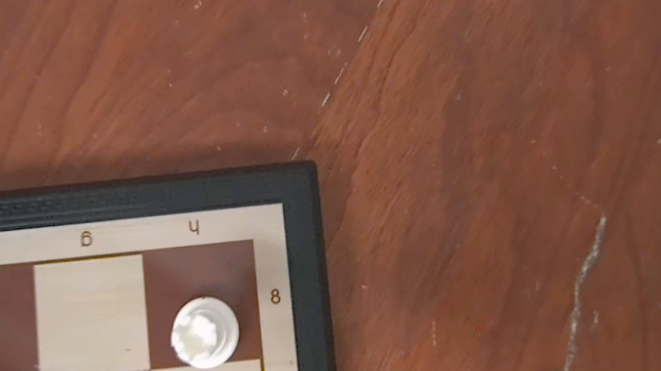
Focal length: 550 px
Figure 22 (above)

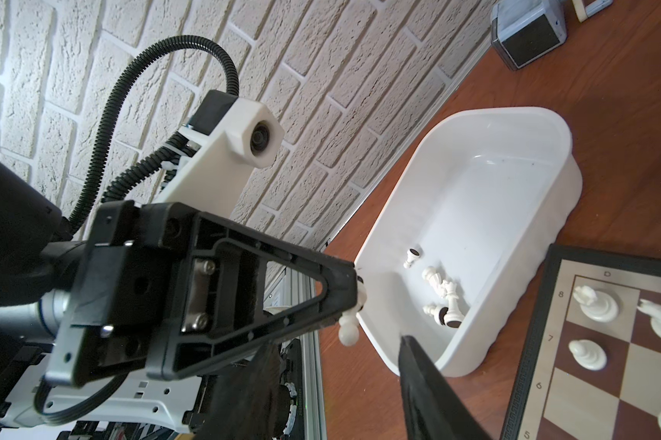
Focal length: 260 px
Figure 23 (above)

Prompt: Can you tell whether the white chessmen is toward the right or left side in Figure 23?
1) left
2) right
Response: 2

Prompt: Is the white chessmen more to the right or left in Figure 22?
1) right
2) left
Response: 2

